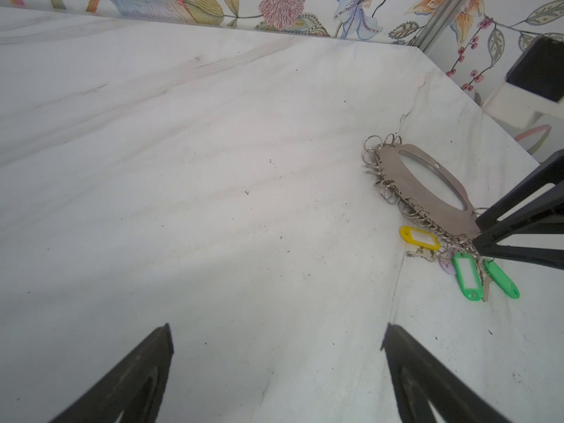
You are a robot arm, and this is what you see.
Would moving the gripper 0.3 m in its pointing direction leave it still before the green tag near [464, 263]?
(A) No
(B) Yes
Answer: (A)
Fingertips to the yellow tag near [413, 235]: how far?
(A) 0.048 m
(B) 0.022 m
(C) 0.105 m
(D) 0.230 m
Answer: (D)
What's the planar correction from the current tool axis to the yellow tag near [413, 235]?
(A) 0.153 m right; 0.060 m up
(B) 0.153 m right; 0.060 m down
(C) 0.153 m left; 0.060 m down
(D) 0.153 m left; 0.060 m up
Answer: (B)
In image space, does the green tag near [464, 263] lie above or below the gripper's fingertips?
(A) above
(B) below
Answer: (A)
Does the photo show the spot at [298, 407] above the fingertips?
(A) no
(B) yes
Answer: (A)
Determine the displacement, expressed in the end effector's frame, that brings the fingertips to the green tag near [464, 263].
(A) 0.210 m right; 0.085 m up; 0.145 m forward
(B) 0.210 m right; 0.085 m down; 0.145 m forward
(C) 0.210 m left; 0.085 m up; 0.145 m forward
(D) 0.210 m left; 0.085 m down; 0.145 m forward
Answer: (B)
